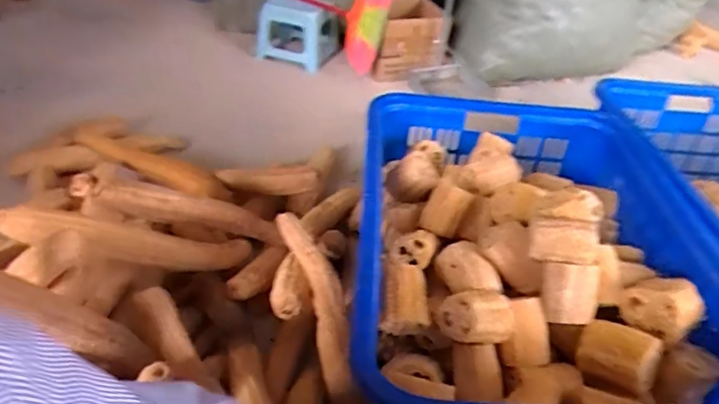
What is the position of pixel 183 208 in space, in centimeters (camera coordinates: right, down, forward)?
(-35.3, 1.3, 104.9)

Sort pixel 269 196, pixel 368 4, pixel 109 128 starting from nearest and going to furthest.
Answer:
pixel 269 196 → pixel 109 128 → pixel 368 4

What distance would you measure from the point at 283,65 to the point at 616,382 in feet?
6.898

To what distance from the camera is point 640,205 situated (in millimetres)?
1022

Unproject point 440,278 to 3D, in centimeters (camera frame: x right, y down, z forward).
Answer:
(13.3, 12.4, 84.8)

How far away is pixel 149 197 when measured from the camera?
1.015 metres

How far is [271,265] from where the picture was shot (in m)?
1.124

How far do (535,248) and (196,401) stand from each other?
571mm

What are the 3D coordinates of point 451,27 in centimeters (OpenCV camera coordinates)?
(39.2, -74.2, 221.7)

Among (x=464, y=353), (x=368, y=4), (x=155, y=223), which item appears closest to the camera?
(x=464, y=353)

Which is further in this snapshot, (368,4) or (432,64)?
(432,64)

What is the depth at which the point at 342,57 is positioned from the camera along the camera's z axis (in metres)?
2.299

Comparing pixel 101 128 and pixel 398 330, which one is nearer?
pixel 398 330

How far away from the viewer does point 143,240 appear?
0.939 m

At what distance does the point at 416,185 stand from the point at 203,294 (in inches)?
19.09

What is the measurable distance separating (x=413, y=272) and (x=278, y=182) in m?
0.615

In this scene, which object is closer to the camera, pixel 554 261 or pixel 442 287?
pixel 554 261

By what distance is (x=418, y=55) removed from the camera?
88.44 inches

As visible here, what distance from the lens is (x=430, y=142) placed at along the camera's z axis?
1.151 meters

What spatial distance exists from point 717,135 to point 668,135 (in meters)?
0.142

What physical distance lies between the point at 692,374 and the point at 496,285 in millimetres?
296

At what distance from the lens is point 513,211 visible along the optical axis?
912mm

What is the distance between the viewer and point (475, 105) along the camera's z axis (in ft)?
4.051
